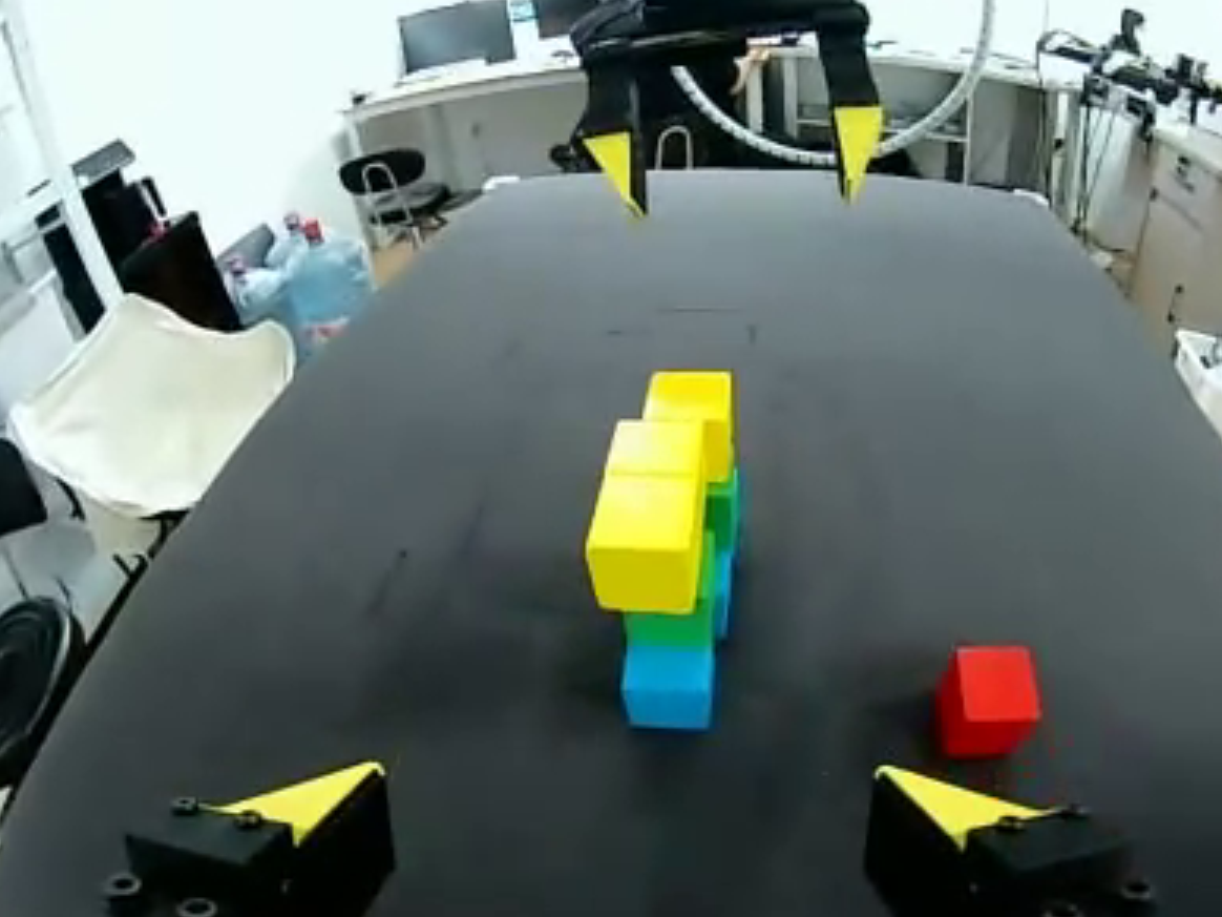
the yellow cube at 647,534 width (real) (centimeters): 3
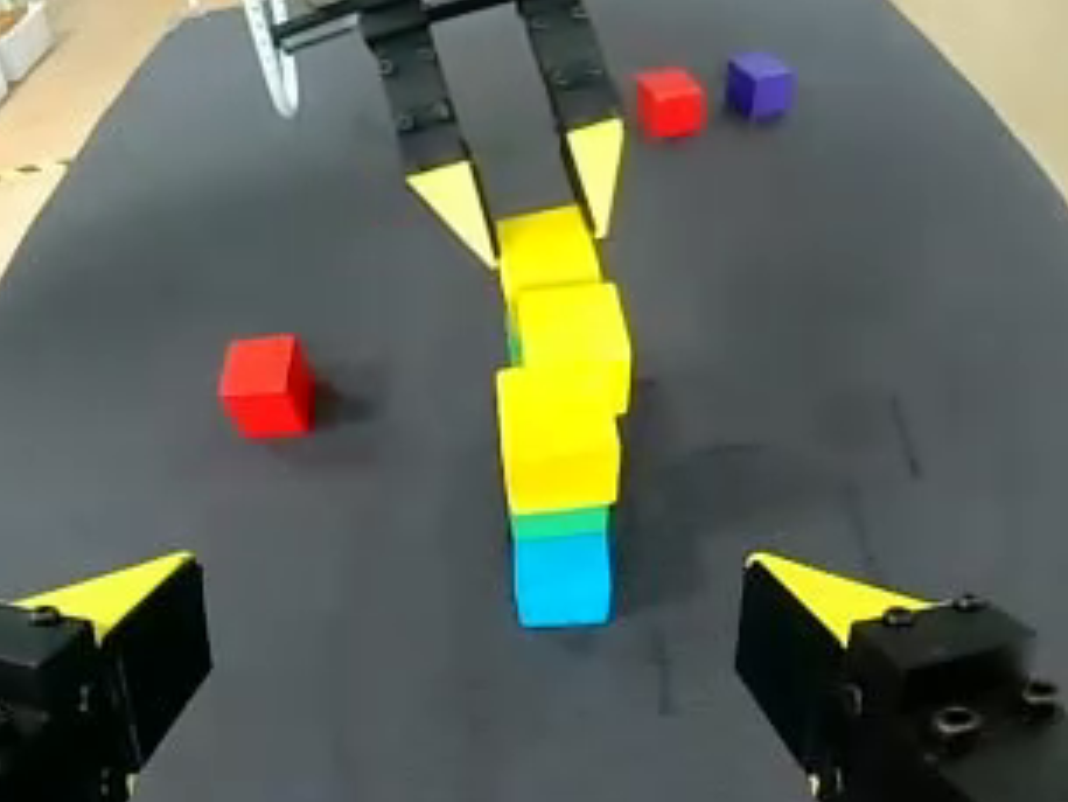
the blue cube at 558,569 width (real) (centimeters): 3
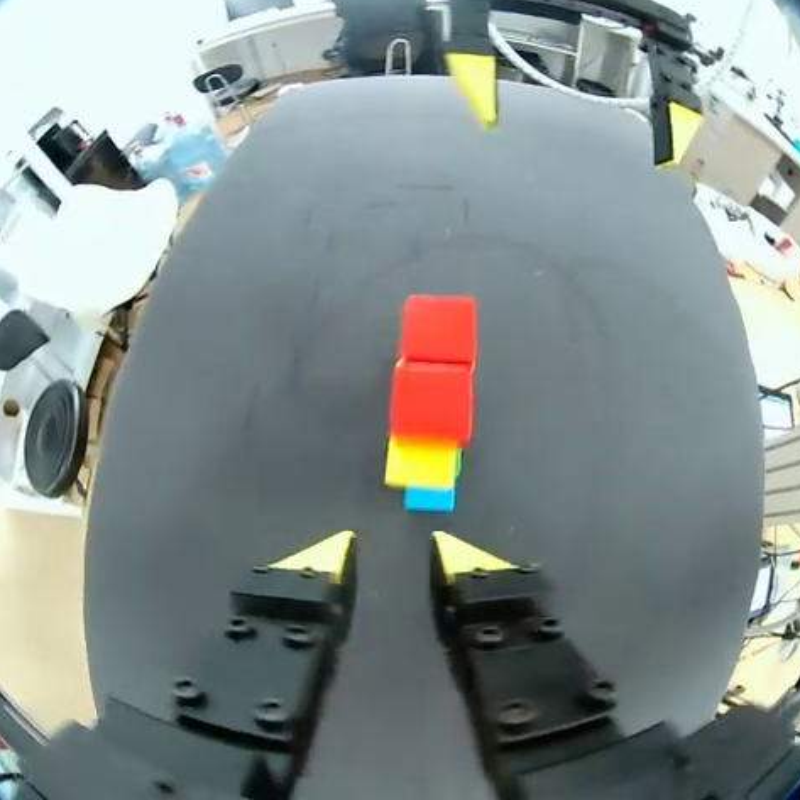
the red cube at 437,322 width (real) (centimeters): 3
